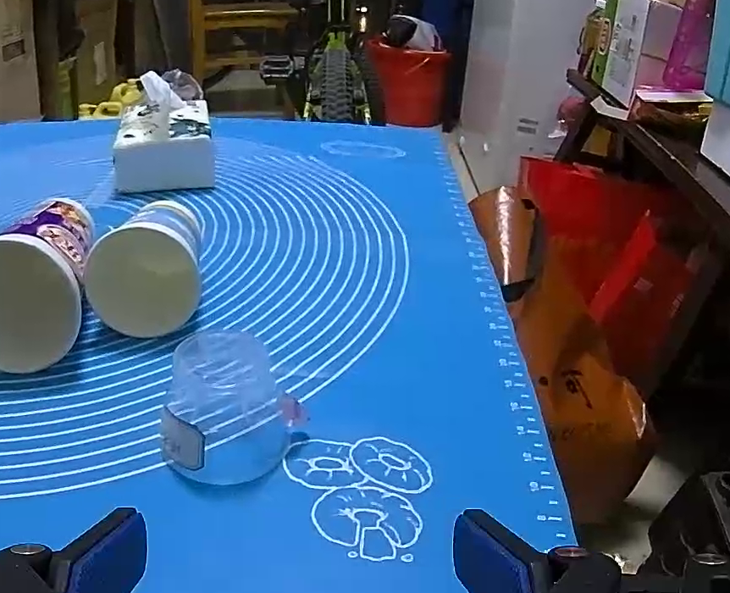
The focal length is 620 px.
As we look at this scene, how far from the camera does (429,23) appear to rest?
224.9 cm

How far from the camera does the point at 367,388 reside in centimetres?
33.8

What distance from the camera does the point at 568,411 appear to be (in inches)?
28.79

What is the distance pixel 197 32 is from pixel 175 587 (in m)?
2.141

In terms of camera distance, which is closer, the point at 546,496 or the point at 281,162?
the point at 546,496

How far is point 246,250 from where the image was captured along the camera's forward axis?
46.2 centimetres

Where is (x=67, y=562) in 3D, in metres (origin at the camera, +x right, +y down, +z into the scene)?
(-0.051, 0.045, 0.093)

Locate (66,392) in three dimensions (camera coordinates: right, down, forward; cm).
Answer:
(-15.9, 4.9, 31.1)

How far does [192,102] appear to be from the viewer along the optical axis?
61.6cm

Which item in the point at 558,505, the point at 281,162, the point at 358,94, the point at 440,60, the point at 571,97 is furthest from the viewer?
the point at 440,60

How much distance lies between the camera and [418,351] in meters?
0.372

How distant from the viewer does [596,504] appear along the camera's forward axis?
0.777 meters

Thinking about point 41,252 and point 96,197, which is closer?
point 41,252

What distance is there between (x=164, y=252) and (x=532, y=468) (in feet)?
0.739

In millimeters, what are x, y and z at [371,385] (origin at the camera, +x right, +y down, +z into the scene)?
(4, 47, 340)

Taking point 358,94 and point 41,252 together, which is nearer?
point 41,252

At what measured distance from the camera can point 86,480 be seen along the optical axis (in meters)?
0.262

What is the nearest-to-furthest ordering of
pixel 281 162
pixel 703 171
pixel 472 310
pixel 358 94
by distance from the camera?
pixel 472 310 < pixel 281 162 < pixel 703 171 < pixel 358 94

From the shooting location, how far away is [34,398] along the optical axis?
30.4 centimetres

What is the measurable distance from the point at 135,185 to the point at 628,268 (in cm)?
68.8

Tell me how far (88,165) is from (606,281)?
2.488 feet

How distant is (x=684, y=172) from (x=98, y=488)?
2.586ft

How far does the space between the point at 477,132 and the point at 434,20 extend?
2.460 ft
